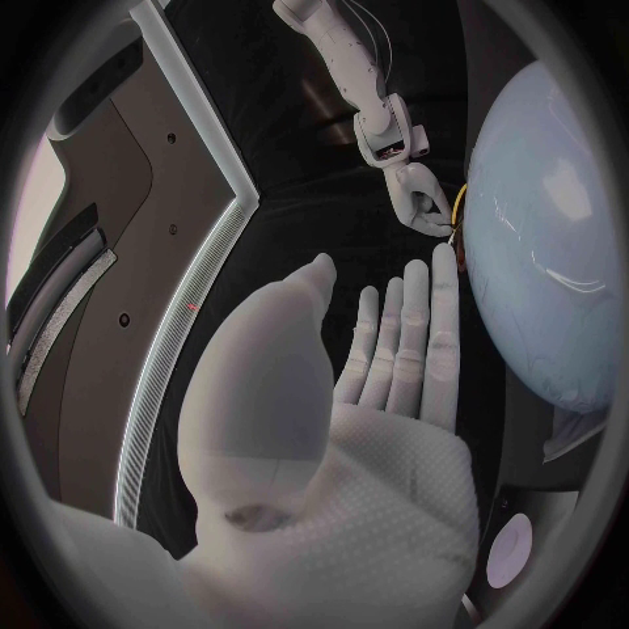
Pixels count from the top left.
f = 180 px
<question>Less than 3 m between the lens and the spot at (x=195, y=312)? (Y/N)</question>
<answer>Y</answer>
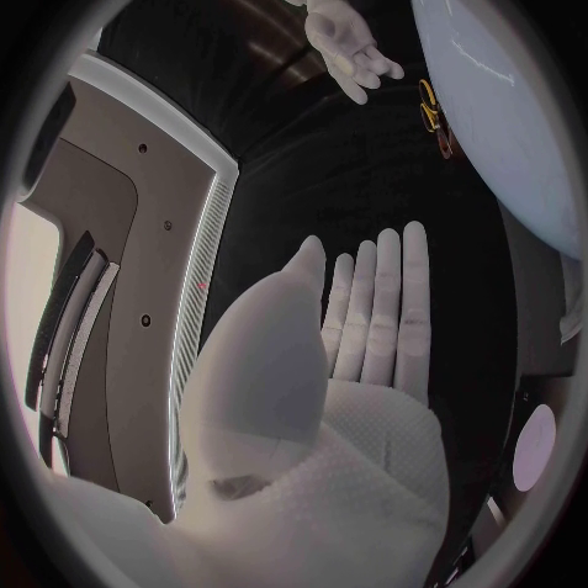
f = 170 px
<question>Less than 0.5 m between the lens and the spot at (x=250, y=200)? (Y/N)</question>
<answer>N</answer>
